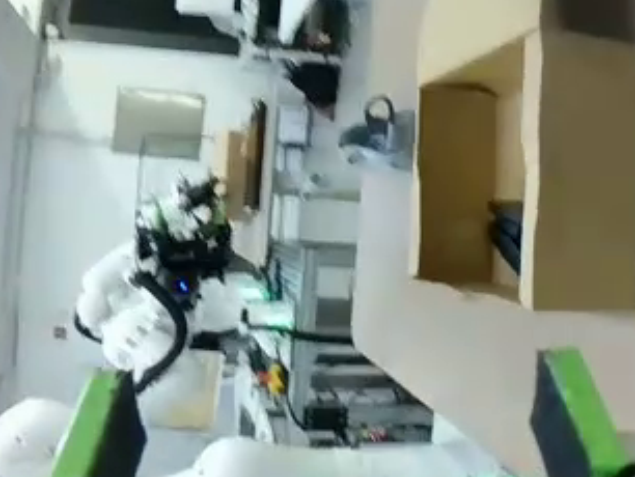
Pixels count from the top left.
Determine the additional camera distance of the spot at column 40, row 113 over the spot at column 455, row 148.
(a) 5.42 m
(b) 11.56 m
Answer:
a
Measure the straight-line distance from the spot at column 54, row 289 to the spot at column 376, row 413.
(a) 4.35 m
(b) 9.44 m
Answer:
a
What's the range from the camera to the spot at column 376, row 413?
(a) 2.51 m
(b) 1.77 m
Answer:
a
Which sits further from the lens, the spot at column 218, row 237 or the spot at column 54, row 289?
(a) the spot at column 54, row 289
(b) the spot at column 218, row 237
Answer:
a
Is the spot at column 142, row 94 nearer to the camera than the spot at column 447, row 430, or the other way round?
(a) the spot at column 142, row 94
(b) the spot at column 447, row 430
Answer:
b
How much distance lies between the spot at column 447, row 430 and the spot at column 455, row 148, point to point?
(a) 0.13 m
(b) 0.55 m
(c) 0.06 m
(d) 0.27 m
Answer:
b
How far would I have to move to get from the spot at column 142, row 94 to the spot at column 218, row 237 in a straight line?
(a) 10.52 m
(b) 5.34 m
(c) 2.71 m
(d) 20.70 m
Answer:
b
